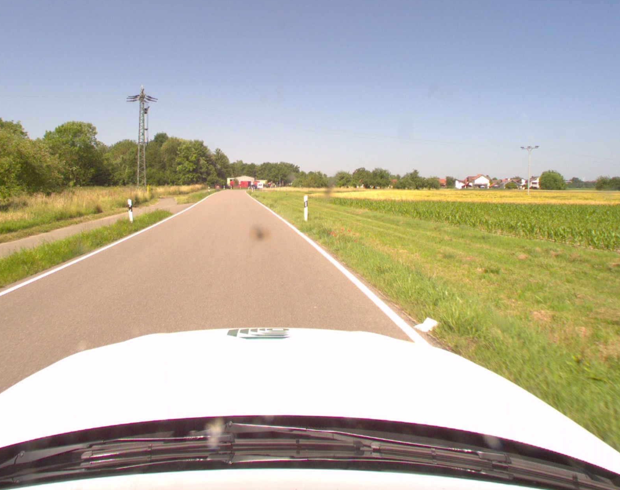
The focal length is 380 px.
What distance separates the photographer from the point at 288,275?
6.58m

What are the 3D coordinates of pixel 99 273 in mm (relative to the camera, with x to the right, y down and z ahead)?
(-3875, 540, 6638)

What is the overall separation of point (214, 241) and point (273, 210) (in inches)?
508

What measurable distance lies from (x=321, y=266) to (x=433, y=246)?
27.4 feet

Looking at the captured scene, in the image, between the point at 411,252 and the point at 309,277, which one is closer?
the point at 309,277

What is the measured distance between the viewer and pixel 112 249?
29.9 feet

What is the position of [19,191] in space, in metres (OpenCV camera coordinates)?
(-16.54, -2.85, 19.24)

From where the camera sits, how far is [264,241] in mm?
10487

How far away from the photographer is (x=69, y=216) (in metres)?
17.5

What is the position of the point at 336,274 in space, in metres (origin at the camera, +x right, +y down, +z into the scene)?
(0.39, 0.47, 6.72)

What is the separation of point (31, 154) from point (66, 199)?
5.24 meters

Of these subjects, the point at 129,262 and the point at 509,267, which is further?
the point at 509,267

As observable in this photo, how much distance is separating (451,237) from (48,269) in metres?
14.3

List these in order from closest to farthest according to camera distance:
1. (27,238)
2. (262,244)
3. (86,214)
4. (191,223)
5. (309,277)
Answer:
(309,277) < (262,244) < (27,238) < (191,223) < (86,214)

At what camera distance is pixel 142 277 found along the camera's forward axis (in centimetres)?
627

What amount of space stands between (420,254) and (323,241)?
12.5ft

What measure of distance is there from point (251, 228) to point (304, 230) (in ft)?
6.79

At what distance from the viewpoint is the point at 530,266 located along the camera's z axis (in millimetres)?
11597

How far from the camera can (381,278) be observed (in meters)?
6.02

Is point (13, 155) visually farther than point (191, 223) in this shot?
Yes

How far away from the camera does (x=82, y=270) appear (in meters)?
6.86

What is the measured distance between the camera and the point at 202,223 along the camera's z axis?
609 inches

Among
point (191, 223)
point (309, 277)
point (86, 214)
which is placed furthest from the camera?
point (86, 214)
